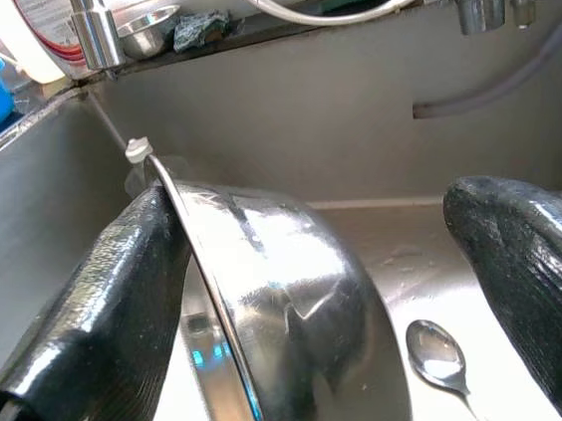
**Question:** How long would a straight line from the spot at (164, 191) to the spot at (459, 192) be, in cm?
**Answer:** roughly 6.9 cm

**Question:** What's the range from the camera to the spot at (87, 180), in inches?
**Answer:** 19.3 in, roughly.

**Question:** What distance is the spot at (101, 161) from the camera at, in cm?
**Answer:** It's about 50.8 cm away.

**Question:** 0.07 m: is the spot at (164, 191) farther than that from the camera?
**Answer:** yes

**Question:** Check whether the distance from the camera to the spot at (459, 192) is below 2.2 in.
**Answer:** no

